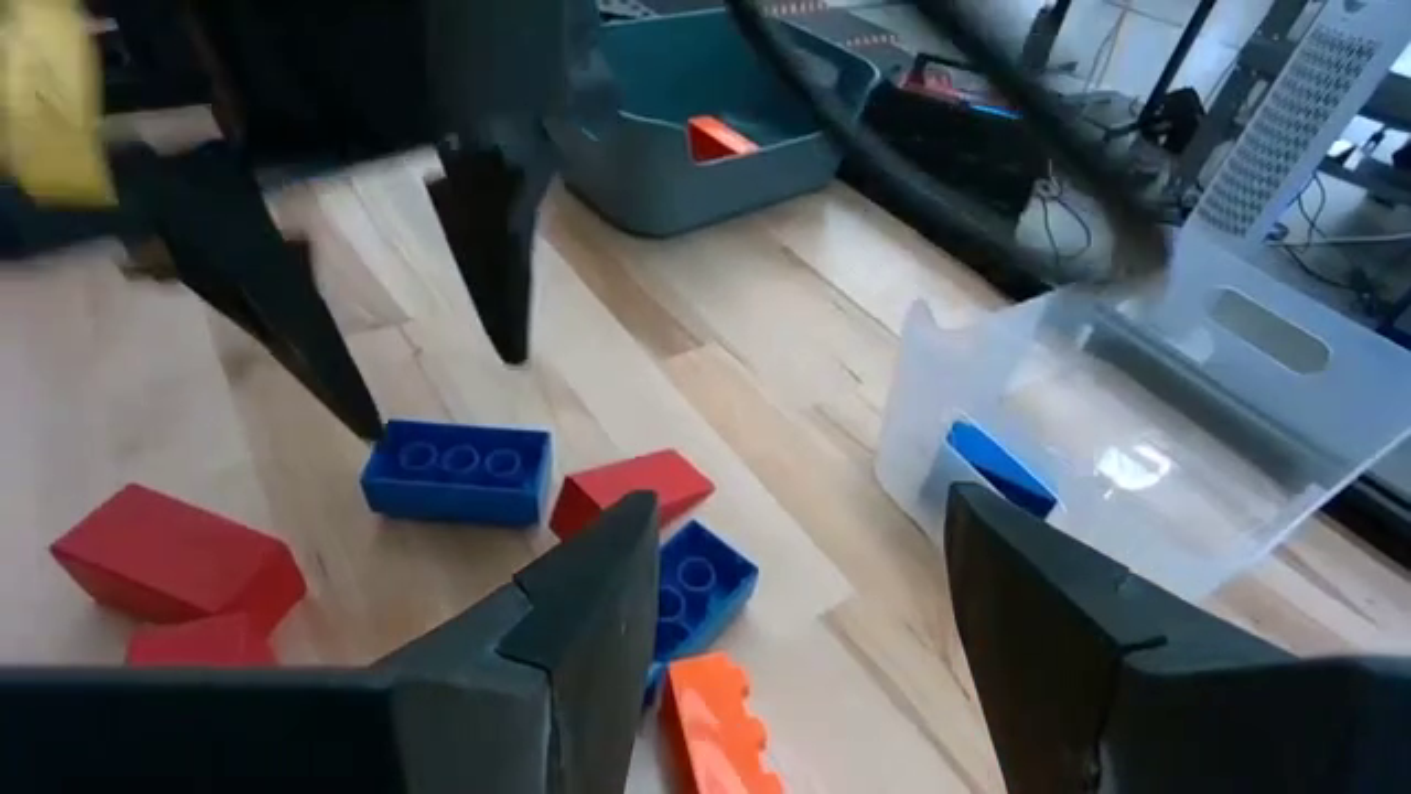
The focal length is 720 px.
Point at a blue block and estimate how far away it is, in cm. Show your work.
Location: (448, 473)
Endpoints: (367, 466), (545, 479)
Apparent span = √((545 - 367)² + (479 - 466)²) = 178 px
Actual span ≈ 6.5 cm
Distance = focal length · actual span / apparent span = 720 · 6.5 / 178 = 26.3 cm
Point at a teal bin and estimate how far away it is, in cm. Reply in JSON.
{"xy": [688, 67], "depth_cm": 52.1}
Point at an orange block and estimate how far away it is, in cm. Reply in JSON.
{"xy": [713, 731], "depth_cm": 20.1}
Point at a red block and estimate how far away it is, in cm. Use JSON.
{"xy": [168, 563], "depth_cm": 21.7}
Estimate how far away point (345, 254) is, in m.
0.39
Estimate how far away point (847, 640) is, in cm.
26.0
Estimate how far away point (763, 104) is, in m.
0.55
